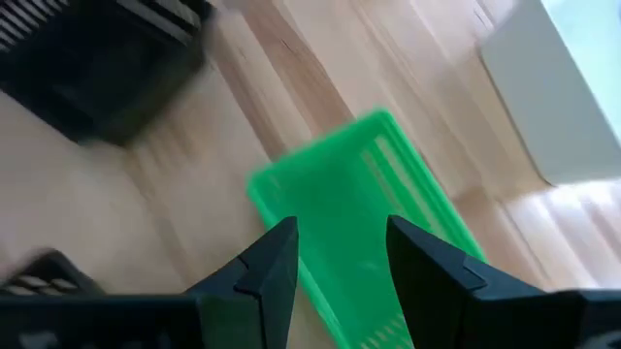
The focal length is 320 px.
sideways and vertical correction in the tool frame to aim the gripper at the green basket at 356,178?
The sideways and vertical offset from the gripper's axis to the green basket at 356,178 is 1.0 in to the right and 1.7 in down.
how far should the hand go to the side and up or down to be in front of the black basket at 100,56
About 7.2 in to the left and 2.3 in up.
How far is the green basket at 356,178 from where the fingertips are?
It measures 6.7 in.
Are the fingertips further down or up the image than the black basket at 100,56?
The fingertips are further down in the image.
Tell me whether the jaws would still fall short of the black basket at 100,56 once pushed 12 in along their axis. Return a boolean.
false
